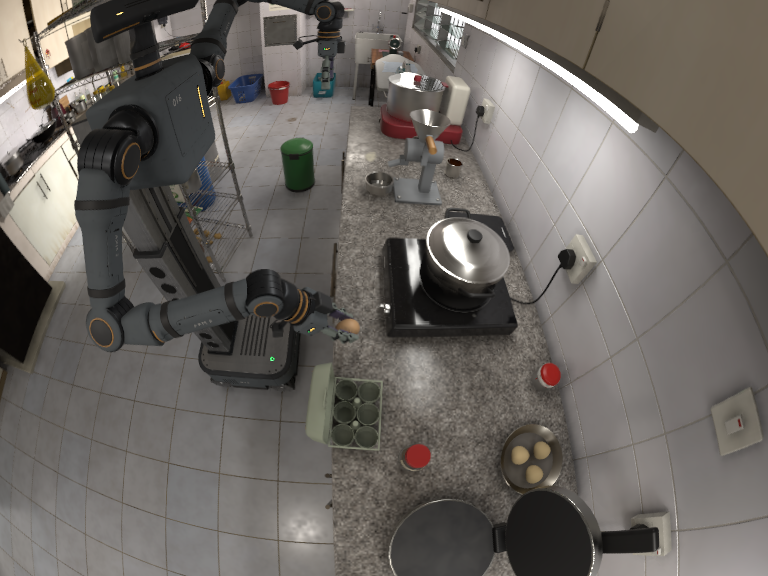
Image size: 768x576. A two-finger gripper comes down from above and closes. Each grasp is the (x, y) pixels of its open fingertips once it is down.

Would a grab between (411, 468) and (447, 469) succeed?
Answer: No

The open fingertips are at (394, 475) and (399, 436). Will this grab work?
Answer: No

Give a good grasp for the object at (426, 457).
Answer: [[409, 441], [420, 471]]

